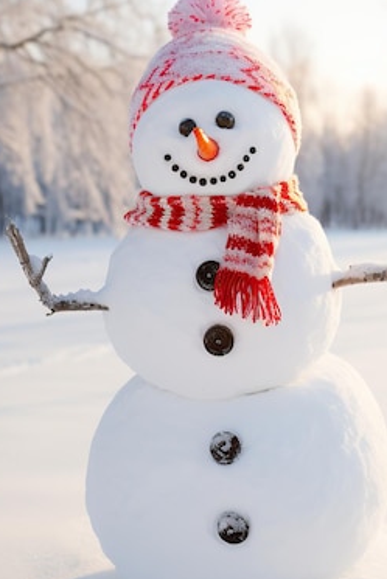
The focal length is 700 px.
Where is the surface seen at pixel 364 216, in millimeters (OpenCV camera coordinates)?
(10664, -4569, 43113)

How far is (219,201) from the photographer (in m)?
2.11

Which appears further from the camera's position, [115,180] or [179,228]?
[115,180]

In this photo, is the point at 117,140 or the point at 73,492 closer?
the point at 73,492

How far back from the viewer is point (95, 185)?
1036cm

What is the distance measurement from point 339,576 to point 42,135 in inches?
367

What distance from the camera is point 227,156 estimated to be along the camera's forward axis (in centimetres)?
207

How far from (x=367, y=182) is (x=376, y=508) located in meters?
40.4

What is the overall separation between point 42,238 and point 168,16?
33624mm

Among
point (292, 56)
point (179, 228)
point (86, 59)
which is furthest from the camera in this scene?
point (292, 56)

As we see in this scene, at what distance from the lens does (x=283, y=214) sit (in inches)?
86.9

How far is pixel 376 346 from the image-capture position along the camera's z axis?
6.08m

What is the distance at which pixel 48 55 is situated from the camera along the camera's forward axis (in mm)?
9898

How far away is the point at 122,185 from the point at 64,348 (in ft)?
14.7

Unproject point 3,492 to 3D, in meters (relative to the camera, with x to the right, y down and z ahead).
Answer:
(-0.85, 0.91, 3.29)

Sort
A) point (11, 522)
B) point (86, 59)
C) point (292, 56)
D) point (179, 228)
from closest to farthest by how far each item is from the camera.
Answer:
point (179, 228), point (11, 522), point (86, 59), point (292, 56)

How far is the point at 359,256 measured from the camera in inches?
567

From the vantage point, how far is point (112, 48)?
32.3 feet

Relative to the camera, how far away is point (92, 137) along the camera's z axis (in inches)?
394

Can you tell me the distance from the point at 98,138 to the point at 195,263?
833 cm

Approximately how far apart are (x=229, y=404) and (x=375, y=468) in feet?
1.68

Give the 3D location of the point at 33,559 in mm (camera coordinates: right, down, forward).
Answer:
(-568, 958, 2624)

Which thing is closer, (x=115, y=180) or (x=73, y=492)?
(x=73, y=492)
